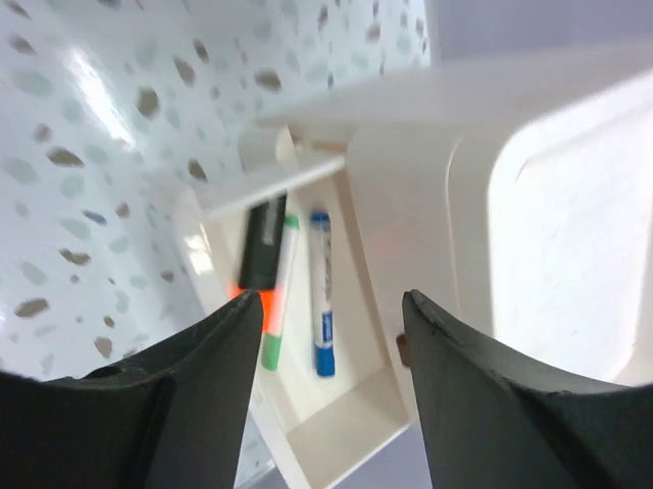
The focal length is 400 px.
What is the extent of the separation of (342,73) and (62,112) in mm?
237

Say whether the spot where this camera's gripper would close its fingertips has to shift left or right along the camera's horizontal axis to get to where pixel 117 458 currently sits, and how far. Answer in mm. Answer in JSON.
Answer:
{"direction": "left", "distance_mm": 30}

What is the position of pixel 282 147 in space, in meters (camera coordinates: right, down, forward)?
(-0.038, -0.075, 0.289)

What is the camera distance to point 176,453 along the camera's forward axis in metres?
0.07

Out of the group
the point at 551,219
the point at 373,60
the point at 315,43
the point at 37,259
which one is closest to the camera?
the point at 551,219

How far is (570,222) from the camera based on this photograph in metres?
0.21

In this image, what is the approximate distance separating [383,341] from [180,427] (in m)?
0.33

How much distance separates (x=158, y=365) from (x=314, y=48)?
35.1 centimetres

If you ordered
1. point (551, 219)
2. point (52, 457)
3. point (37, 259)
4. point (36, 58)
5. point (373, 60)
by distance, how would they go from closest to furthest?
point (52, 457) < point (551, 219) < point (36, 58) < point (37, 259) < point (373, 60)

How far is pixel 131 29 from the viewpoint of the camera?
28.2cm

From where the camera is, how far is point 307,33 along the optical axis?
0.35 m

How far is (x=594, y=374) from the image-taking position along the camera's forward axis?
0.29 metres

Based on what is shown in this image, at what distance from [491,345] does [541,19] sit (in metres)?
0.38

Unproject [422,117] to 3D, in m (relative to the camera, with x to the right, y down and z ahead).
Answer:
(0.044, -0.066, 0.199)

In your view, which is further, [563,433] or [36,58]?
[36,58]

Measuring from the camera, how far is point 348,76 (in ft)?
1.28

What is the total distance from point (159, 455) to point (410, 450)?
19.41 inches

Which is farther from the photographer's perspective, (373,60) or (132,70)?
(373,60)

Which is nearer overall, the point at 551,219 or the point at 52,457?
the point at 52,457

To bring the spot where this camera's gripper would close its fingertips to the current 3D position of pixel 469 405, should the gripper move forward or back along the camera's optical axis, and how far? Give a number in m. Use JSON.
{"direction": "back", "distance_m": 0.072}

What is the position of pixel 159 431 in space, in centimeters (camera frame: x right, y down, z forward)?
(-2.8, 2.9, 6.4)

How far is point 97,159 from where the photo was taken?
291 millimetres

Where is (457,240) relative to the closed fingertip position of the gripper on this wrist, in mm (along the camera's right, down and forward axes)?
(58, -22, 34)

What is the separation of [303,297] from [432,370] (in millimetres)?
230

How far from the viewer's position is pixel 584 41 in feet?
1.10

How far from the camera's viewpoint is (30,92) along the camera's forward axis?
261 mm

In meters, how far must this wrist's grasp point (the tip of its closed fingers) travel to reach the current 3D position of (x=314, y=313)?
0.19
